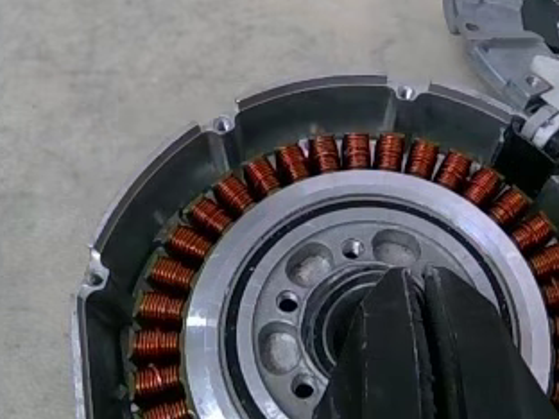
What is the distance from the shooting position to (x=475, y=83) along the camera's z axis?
0.162 meters

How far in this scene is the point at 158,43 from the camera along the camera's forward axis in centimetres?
17.0

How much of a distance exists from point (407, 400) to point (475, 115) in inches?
2.85

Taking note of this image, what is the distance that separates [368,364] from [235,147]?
0.056 meters

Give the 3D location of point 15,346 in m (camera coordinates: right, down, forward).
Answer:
(-0.050, 0.026, 0.138)

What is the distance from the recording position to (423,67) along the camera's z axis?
165 mm

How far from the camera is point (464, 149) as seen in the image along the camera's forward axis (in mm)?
133

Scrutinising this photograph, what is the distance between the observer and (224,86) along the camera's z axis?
163 mm

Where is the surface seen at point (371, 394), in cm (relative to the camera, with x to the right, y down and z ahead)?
(0.9, 1.8, 6.9)

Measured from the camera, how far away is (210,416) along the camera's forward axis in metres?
0.106

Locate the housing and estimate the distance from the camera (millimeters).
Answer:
[111, 369], 114 millimeters

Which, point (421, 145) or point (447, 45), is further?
point (447, 45)

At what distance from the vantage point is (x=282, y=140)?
0.408 feet

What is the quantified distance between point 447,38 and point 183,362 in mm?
103

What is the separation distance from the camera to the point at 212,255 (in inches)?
4.60

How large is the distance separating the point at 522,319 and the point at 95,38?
0.386 ft

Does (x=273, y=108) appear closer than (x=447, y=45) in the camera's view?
Yes
